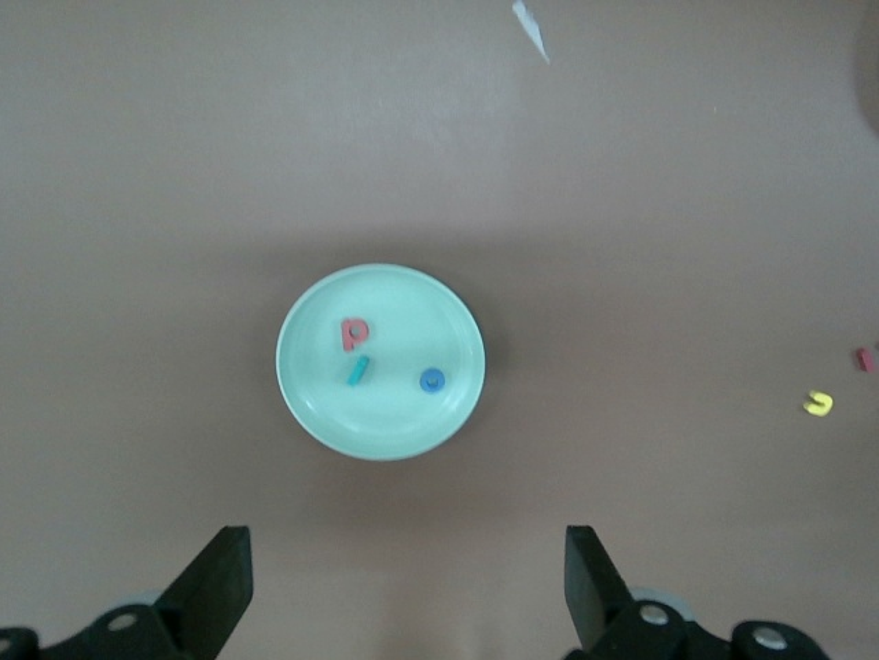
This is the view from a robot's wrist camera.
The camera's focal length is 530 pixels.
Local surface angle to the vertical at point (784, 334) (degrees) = 90°
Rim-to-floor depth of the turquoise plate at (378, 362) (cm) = 2.2 centimetres
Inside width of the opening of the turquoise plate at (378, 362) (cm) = 18.7 centimetres
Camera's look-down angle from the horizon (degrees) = 73°
